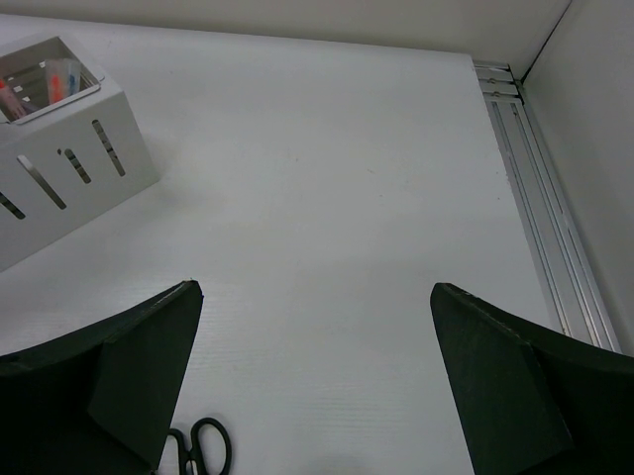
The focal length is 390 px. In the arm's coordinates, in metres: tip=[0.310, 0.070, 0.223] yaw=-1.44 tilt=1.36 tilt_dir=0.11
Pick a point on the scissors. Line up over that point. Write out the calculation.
Scissors: at (192, 455)
Spot straight below the gripper: (291, 382)
Error right in the picture ~ -0.076 m
Error up in the picture ~ -0.059 m
Picture right, in the arm's axes = (cos(yaw), sin(yaw)) = (cos(-1.44), sin(-1.44)) = (0.130, -0.991)
Picture up, in the arm's axes = (-sin(yaw), cos(yaw)) = (0.991, 0.130)
Move = error right * picture right + error up * picture up = -0.076 * (0.130, -0.991) + (-0.059) * (0.991, 0.130) = (-0.068, 0.068) m
New position = tip + move = (0.310, 0.070) + (-0.068, 0.068) = (0.242, 0.138) m
Distance to move = sqrt((-0.068)**2 + 0.068**2) = 0.096 m
Lined up already (within 0.02 m)? 0.096 >= 0.02, so no
